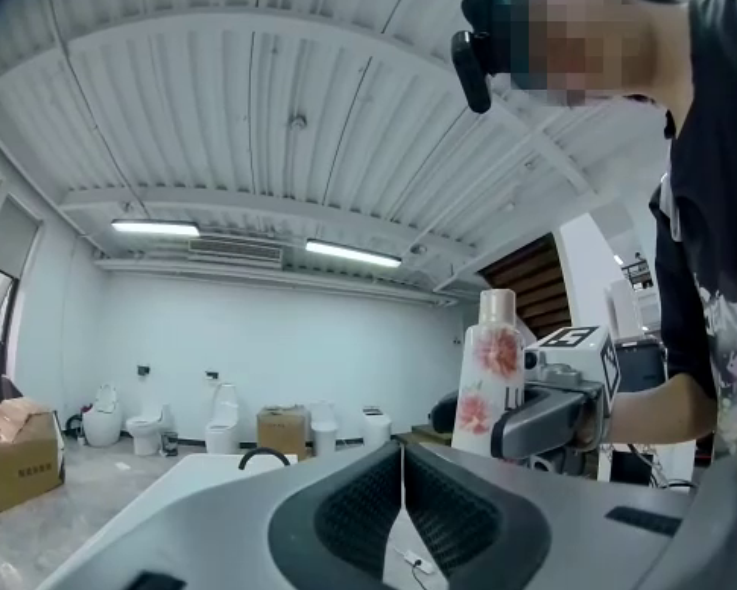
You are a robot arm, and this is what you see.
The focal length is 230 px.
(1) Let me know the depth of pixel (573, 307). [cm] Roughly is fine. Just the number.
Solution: 188
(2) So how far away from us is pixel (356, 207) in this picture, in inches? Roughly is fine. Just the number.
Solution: 108
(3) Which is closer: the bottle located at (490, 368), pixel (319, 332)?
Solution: bottle located at (490, 368)
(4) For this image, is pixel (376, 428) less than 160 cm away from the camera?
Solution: no
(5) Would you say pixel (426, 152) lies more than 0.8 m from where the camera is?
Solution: yes
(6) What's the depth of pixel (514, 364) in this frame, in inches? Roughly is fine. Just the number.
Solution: 5
